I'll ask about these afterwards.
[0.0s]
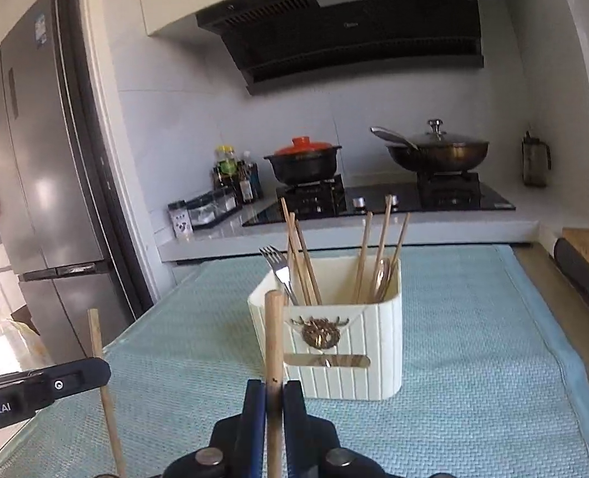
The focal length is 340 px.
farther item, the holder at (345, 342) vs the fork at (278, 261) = The fork.
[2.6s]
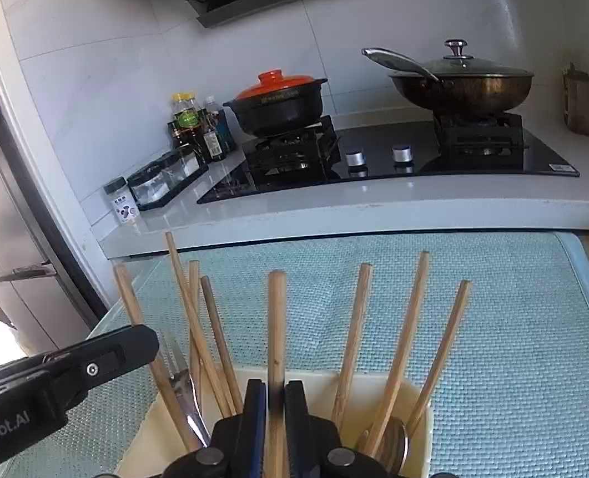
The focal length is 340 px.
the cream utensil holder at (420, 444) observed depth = 12.5 centimeters.
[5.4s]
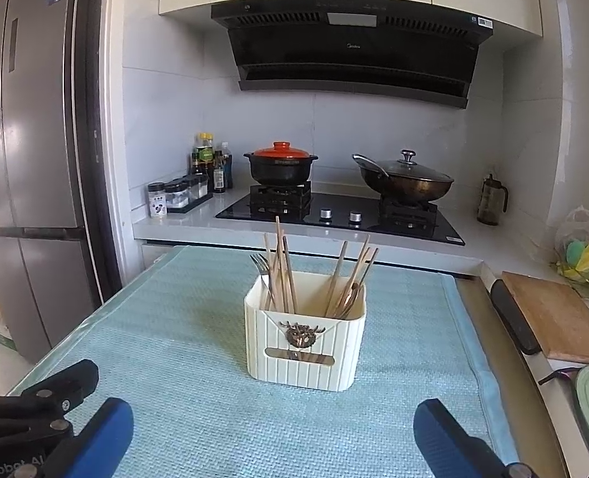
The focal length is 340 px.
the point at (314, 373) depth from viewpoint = 44.6 centimeters.
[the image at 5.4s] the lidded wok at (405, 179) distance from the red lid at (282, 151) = 41.2 centimeters.
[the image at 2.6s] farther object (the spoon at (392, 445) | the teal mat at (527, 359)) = The teal mat.
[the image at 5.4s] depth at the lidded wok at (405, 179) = 96.1 centimeters.
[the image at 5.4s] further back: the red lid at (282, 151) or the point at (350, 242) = The red lid at (282, 151).
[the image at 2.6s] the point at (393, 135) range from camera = 79.1 centimeters.
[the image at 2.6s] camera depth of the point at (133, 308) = 15.3 centimeters.
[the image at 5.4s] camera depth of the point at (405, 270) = 85.1 centimeters.
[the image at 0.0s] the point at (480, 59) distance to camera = 94.7 centimeters.
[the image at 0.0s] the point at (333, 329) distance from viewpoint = 32.1 centimeters.
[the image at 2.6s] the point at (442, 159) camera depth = 58.4 centimeters.
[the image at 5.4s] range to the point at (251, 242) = 92.5 centimeters.
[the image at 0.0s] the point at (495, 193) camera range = 89.5 centimeters.
